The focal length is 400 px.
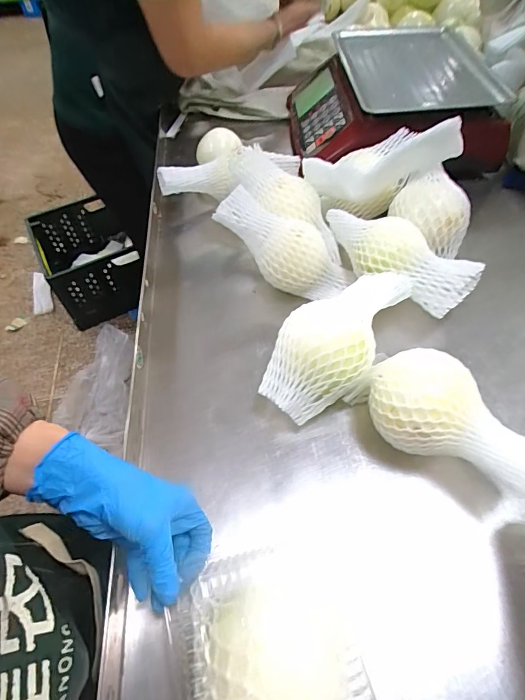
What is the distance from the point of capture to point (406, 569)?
1.258 feet

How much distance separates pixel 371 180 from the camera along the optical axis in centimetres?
55.2

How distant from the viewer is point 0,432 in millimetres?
300

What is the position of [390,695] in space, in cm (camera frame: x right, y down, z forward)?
(10.4, 28.1, 32.6)

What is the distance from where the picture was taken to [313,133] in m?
0.74

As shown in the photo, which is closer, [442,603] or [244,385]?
[442,603]

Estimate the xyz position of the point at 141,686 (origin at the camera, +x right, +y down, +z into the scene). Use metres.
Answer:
(-0.139, 0.389, 0.463)

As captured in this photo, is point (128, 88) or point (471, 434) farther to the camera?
point (128, 88)

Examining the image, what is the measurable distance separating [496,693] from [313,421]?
10.74 inches

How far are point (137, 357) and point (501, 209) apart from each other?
2.095 feet

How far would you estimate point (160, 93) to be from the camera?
0.85 meters

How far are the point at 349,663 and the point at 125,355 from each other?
1.34 meters

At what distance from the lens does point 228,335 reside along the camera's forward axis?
557mm

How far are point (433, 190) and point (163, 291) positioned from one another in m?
0.41

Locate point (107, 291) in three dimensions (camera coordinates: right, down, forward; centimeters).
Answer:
(-64.6, -24.4, 167.5)

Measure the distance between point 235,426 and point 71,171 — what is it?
2.61m

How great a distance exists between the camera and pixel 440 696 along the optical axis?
1.064 ft

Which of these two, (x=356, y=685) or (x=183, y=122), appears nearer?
(x=356, y=685)

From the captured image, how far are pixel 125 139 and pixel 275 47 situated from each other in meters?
0.37

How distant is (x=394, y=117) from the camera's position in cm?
60.4

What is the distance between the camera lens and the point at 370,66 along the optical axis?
0.83 m

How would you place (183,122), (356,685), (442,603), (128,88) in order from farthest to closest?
(183,122) > (128,88) > (442,603) > (356,685)

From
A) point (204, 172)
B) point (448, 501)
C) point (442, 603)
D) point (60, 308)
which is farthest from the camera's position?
point (60, 308)
